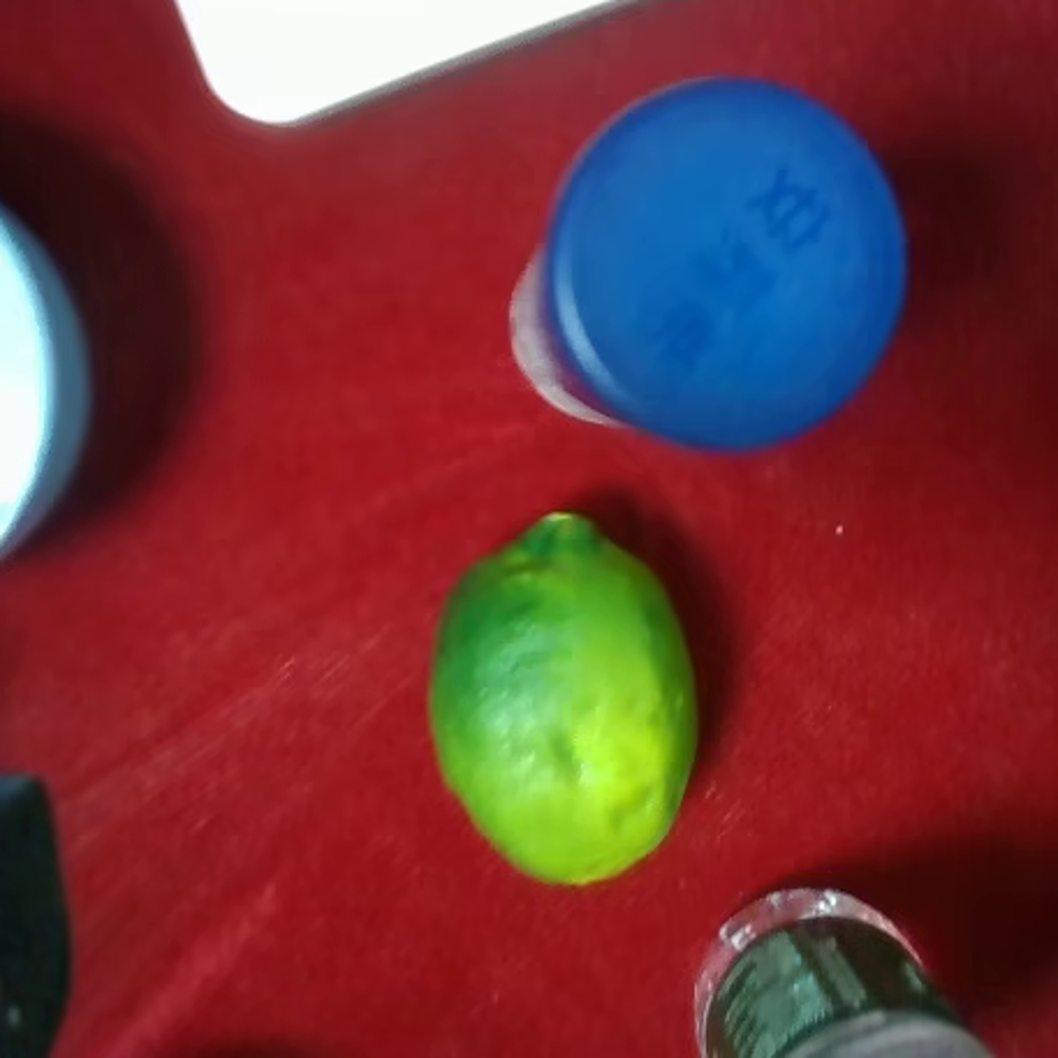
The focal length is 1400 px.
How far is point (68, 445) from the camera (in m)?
0.32
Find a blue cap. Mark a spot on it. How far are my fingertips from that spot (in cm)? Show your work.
Where the fingertips would meet: at (623, 853), depth ≈ 12.4 cm
Blue cap: at (728, 241), depth ≈ 18.3 cm
Ahead = object depth - fingertip depth = 18.3 - 12.4 = 5.9 cm
Right of the fingertips ≈ 1.5 cm
Down from the fingertips ≈ -6.5 cm
Straight-line distance = √(ahead² + right² + down²) = √(5.9² + 1.5² + (-6.5)²) = 8.9 cm
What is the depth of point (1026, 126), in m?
0.36
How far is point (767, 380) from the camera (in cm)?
18.6
